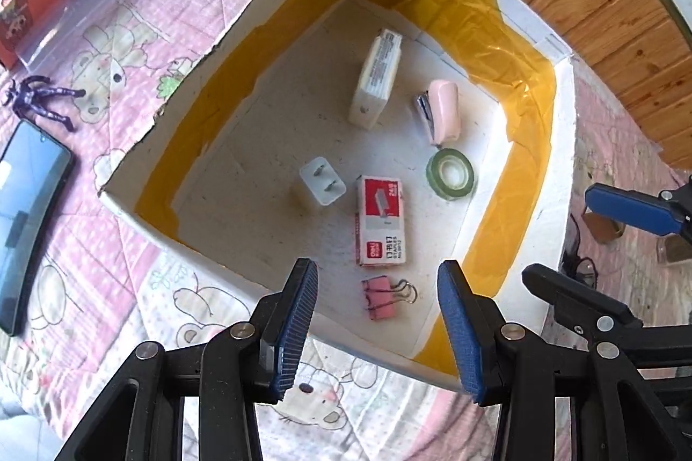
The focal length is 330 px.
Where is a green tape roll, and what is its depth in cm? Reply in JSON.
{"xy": [449, 169], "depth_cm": 30.8}
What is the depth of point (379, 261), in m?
0.247
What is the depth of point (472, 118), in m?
0.343
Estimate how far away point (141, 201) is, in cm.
13.7
